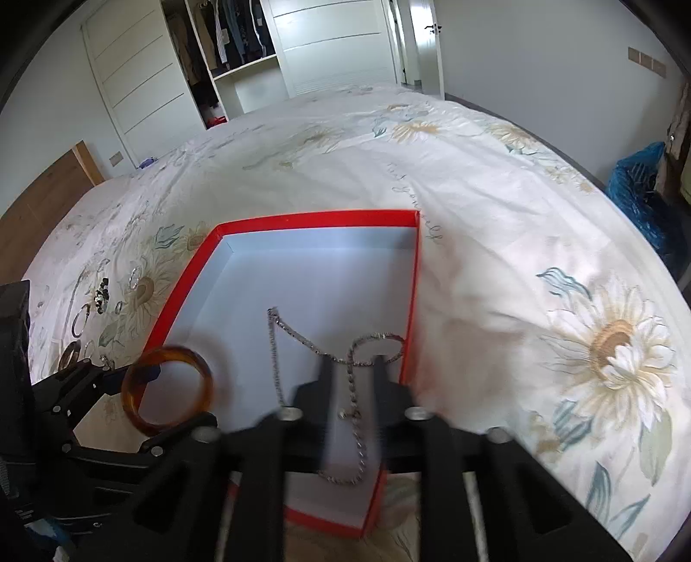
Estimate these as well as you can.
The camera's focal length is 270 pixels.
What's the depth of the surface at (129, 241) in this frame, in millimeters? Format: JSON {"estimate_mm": 362}
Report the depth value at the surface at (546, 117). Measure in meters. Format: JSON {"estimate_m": 1.13}
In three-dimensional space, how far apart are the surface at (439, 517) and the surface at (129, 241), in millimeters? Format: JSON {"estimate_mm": 560}
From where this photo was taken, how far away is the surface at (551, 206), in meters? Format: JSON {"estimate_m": 0.20}
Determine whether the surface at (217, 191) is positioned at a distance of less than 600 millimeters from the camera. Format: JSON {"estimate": true}
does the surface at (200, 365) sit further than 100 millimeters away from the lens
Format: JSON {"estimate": true}
